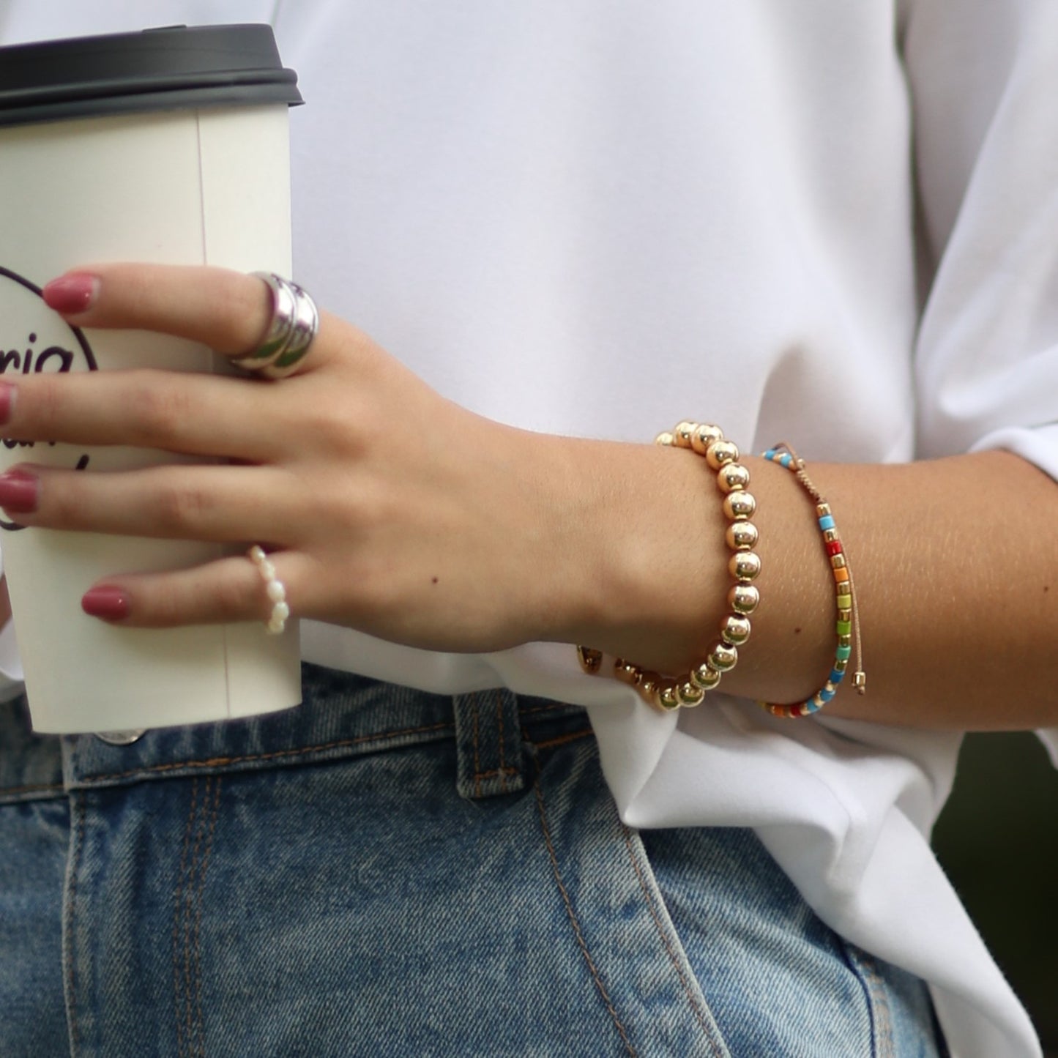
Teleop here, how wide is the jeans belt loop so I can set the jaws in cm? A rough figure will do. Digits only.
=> 2
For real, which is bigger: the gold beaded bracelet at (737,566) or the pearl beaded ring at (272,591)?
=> gold beaded bracelet
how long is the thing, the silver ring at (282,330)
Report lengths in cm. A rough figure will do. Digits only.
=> 2
